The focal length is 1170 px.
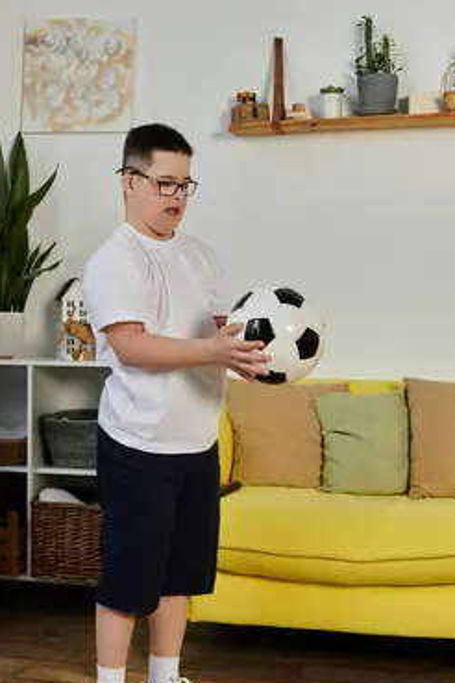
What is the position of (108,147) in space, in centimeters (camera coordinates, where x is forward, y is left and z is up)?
(397, 41, 66)

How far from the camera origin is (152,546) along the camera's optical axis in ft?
8.19

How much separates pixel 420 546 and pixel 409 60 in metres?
1.62

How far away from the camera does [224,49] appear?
3.89 m

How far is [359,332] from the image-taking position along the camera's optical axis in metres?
3.82

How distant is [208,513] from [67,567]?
1143mm

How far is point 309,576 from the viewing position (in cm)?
298

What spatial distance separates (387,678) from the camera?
3.03m

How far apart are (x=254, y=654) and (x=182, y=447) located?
0.97m

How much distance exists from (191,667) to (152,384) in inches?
38.9

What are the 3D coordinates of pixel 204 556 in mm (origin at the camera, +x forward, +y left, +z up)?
(2632, 52, -480)

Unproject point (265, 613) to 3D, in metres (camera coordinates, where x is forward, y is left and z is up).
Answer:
(3.04, -0.10, -0.70)

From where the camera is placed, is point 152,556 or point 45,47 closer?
point 152,556

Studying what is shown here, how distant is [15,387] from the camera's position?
4.06m

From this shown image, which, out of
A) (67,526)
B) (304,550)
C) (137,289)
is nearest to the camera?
(137,289)

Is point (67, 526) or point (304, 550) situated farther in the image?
point (67, 526)

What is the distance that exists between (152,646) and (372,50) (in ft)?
6.57

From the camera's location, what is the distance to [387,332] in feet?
12.5

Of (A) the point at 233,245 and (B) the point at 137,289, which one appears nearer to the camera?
(B) the point at 137,289

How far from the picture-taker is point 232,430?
343 cm

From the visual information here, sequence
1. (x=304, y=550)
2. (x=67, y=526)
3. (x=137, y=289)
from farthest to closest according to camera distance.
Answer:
(x=67, y=526) → (x=304, y=550) → (x=137, y=289)

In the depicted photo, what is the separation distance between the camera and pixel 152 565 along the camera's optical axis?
8.21 ft

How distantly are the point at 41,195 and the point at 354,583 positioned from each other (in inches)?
64.1
